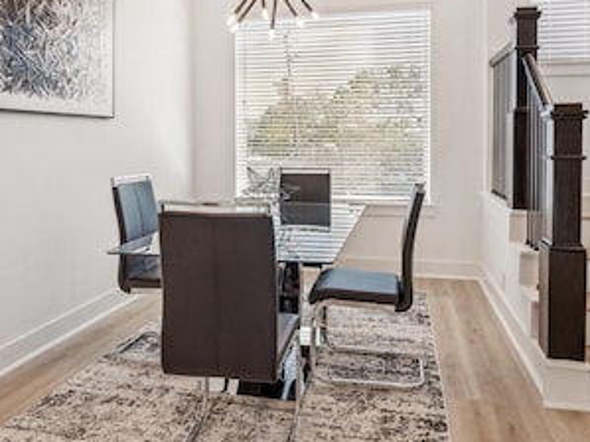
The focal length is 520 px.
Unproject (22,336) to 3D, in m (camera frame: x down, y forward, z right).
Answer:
(0.60, 2.91, -1.46)

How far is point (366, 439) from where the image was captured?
7.27 feet

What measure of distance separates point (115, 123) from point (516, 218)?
275 cm

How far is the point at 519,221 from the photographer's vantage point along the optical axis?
316 cm

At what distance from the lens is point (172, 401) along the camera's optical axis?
2509 mm

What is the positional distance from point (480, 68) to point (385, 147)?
103cm

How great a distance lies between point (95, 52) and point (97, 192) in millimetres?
924

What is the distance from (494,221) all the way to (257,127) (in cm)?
224

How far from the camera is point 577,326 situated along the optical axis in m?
2.37

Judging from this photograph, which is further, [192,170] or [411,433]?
[192,170]

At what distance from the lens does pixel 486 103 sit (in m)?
4.20

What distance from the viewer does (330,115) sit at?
15.0 ft

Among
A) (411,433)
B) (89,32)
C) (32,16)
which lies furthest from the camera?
(89,32)

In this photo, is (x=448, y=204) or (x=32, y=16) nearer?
(x=32, y=16)

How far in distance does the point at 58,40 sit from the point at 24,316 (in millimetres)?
1560

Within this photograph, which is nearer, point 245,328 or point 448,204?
point 245,328

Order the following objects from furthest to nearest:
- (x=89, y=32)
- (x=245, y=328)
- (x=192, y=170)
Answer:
(x=192, y=170) > (x=89, y=32) > (x=245, y=328)

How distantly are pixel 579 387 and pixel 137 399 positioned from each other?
6.56 ft

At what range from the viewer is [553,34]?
3.93 metres

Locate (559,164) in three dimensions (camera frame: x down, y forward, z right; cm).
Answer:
(-26, 228, 118)

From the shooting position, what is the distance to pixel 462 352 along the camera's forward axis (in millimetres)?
3047

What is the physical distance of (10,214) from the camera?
2.76m

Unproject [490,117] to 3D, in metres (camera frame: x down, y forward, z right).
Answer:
(-0.87, 4.13, 1.60)
